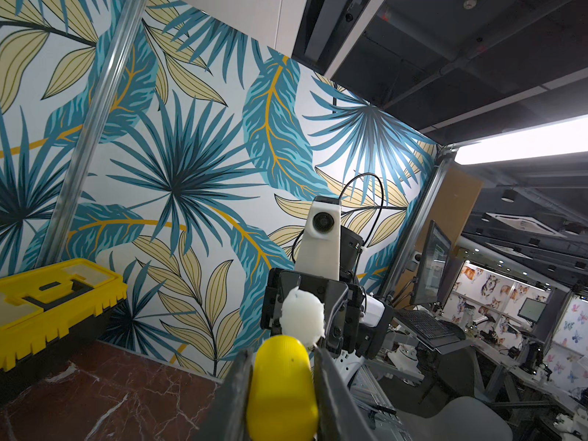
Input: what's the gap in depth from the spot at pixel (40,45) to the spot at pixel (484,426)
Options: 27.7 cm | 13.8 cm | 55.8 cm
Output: 55.8 cm
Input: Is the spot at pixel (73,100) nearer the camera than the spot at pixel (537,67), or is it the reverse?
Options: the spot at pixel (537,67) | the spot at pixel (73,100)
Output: the spot at pixel (73,100)
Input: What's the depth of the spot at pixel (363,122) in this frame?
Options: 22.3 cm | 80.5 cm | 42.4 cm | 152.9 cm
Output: 80.5 cm
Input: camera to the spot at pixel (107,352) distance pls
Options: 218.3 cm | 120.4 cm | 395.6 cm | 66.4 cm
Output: 66.4 cm
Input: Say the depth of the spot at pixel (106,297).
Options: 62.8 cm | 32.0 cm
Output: 62.8 cm
